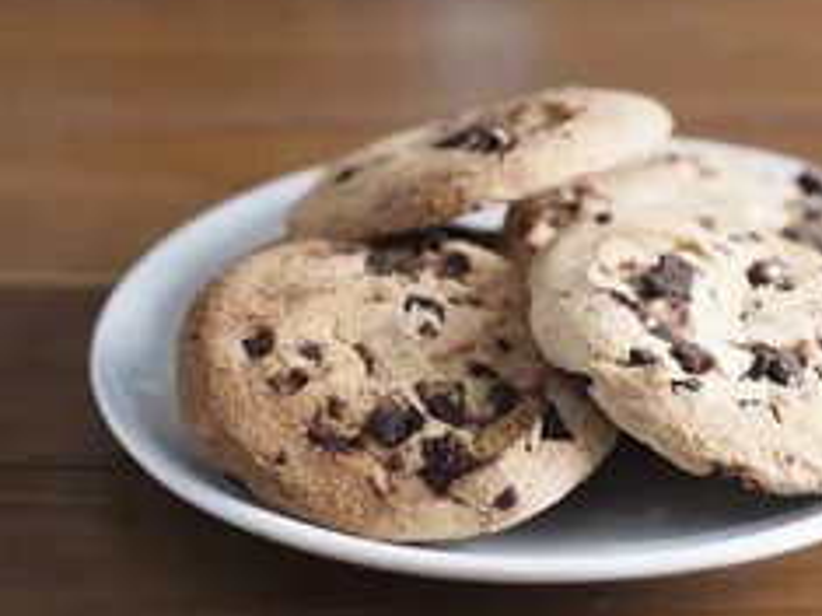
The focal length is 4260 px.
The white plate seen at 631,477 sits 701 millimetres from the camera.
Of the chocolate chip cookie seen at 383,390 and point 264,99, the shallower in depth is the chocolate chip cookie seen at 383,390.
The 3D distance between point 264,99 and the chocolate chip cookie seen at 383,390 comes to 191 millimetres.
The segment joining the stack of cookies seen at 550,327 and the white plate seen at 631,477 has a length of 37 millimetres.
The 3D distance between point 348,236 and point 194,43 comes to 188 millimetres.
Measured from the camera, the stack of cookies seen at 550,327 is 679 millimetres away.
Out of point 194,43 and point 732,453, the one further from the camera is point 194,43.
